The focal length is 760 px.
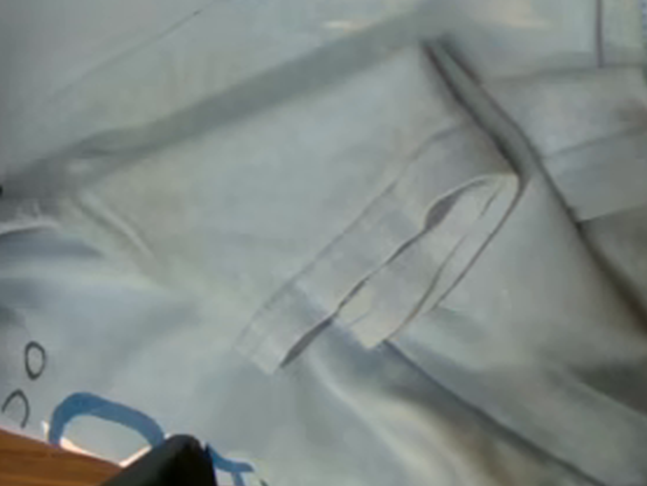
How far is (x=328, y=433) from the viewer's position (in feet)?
0.850

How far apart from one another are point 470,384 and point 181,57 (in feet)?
0.457

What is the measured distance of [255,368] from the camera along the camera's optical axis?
0.267 m

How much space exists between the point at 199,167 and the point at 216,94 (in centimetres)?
2.5

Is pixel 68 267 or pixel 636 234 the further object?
pixel 68 267

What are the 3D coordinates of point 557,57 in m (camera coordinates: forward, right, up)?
(0.196, 0.063, 0.050)

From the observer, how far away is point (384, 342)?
0.241m

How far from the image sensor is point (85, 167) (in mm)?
281

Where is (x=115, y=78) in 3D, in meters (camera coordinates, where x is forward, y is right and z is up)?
(0.267, -0.069, 0.056)

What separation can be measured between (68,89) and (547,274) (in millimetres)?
177

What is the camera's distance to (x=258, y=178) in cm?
24.9

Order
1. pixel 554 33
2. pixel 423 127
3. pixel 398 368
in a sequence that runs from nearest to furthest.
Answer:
pixel 554 33 < pixel 423 127 < pixel 398 368

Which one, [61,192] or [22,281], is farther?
[22,281]

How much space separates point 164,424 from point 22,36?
14.7 centimetres

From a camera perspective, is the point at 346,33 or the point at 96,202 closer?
the point at 346,33

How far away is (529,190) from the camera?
0.208m

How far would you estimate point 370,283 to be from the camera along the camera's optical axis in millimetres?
239

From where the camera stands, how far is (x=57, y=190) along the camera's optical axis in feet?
0.933

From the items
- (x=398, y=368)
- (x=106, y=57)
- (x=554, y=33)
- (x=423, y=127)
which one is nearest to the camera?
(x=554, y=33)

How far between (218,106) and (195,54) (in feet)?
0.059

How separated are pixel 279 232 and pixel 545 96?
0.097 metres

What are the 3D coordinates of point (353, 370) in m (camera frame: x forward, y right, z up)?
(0.249, 0.011, -0.041)

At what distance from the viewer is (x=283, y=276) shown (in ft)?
0.830
